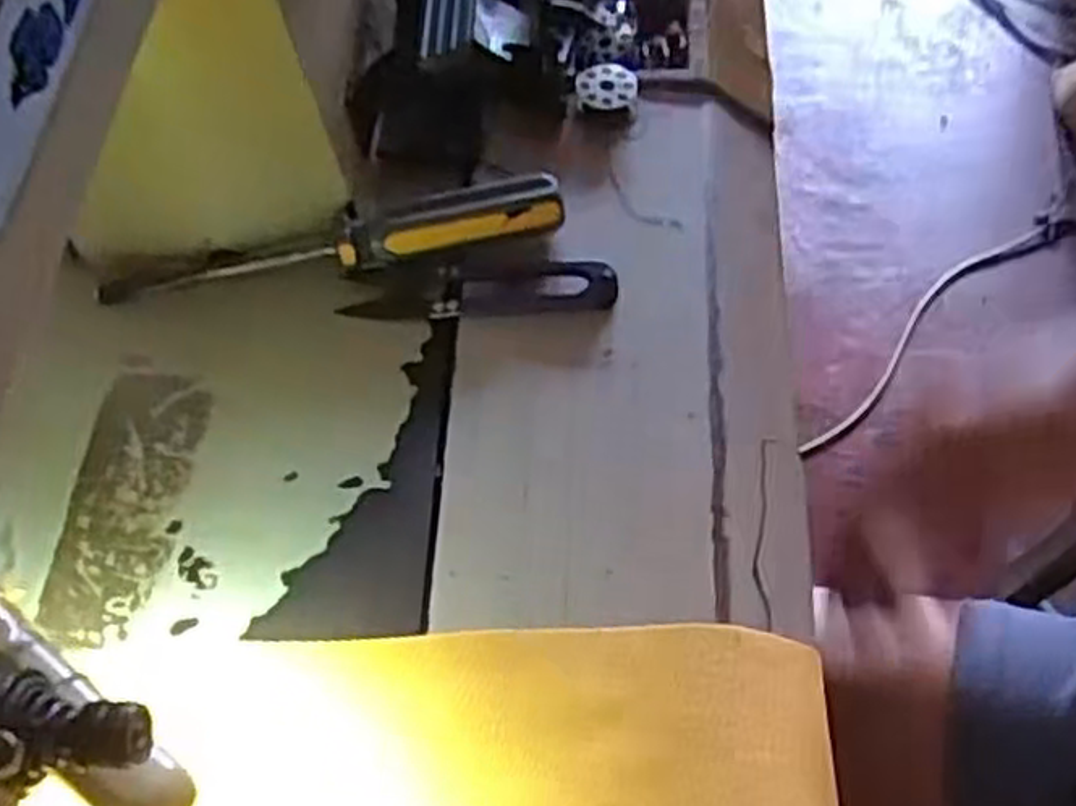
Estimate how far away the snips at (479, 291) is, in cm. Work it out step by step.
Edges: (341, 307), (618, 290)
Physical span across the line of sight ≈ 10.3 cm
Apparent span = √((618 - 341)² + (307 - 290)²) = 278 px
Focal length ≈ 1100 px
Depth = focal length · physical span / apparent span = 1100 · 10.3 / 278 = 40.8 cm
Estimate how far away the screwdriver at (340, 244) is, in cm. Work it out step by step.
Edges: (97, 301), (563, 197)
Physical span across the line of sight ≈ 17.6 cm
Apparent span = √((563 - 97)² + (301 - 197)²) = 477 px
Depth = focal length · physical span / apparent span = 1100 · 17.6 / 477 = 40.6 cm
